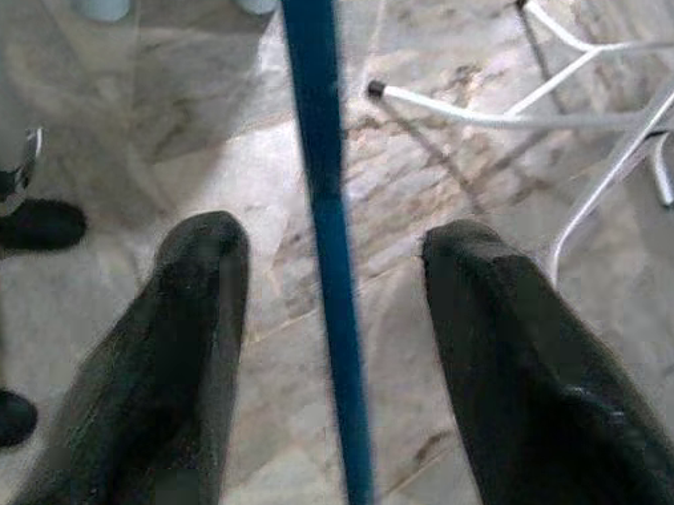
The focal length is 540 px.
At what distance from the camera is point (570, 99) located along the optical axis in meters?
1.241

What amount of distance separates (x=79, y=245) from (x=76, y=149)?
5.88 inches

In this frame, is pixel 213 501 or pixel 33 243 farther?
pixel 33 243

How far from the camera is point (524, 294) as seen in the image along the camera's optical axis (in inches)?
2.81

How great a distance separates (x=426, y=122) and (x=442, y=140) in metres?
0.047

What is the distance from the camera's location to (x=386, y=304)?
37.04 inches

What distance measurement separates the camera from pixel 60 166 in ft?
2.584

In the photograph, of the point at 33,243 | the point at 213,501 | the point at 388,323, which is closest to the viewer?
the point at 213,501

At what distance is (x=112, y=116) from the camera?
0.834 m

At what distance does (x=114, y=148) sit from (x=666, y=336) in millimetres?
1156

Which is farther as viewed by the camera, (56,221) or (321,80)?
(56,221)

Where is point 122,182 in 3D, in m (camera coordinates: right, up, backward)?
(-0.327, 0.106, -0.816)

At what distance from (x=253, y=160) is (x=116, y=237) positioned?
0.253 m

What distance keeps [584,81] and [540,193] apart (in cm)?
34.3

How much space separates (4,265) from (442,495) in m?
0.750

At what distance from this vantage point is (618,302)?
45.17 inches

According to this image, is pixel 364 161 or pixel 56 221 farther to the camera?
pixel 364 161

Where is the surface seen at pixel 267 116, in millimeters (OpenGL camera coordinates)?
(-121, 237, -932)

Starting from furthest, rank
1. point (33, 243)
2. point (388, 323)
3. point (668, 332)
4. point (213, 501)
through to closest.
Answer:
point (668, 332) → point (388, 323) → point (33, 243) → point (213, 501)

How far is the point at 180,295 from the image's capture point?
7.1 cm

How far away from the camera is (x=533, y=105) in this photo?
119.5 cm

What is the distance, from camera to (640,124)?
29.13 inches

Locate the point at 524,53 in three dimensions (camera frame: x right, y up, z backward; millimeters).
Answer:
(425, 452, -1225)
